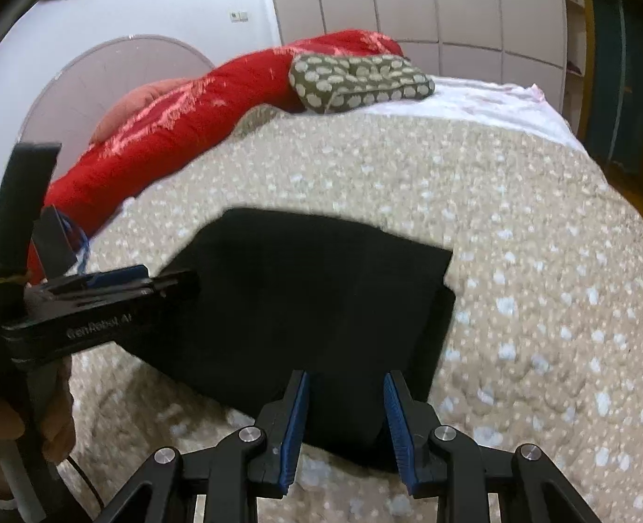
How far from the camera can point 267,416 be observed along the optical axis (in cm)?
8.3

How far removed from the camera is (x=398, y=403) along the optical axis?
8.6cm

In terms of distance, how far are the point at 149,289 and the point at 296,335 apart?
3.40 inches

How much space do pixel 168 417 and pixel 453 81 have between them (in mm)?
1244

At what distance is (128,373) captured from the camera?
19.0cm

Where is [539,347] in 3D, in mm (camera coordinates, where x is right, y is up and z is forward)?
(141, -50, 142)

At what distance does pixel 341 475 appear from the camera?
118 mm

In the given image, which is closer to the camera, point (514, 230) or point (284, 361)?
point (284, 361)

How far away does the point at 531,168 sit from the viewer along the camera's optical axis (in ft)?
1.05

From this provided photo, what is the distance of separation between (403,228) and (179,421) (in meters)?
0.24

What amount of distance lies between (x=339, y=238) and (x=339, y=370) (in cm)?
8.4

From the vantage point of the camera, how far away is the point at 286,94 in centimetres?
67.6

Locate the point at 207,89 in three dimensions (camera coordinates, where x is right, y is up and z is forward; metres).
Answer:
(-0.295, 0.453, 0.607)

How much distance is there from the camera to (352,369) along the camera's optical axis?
0.443ft

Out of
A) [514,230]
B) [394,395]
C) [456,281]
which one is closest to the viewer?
[394,395]

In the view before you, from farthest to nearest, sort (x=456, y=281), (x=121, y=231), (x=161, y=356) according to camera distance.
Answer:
(x=121, y=231) > (x=456, y=281) > (x=161, y=356)

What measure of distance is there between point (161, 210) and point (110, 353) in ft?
0.85

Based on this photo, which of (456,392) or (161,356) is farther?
(161,356)

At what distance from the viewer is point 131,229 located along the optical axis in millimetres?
388

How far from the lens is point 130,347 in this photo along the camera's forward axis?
16.7 cm

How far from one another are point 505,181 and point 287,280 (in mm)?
303

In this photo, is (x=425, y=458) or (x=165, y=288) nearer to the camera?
(x=425, y=458)

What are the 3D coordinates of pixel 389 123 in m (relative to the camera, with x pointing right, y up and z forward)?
(0.128, 0.278, 0.516)
